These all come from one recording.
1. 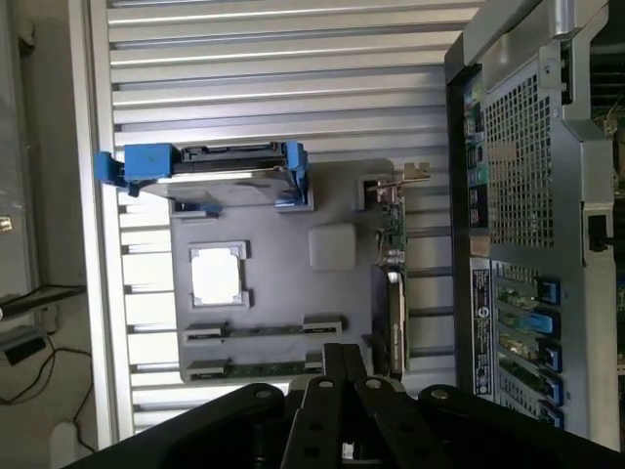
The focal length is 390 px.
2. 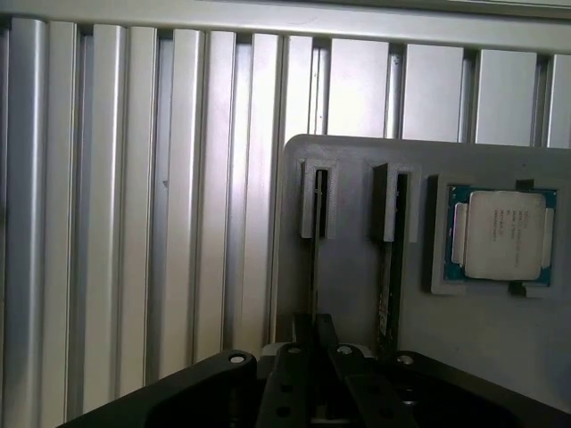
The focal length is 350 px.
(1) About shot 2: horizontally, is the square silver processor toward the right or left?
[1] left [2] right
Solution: 2
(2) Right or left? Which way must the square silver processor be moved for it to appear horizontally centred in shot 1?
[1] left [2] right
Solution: 2
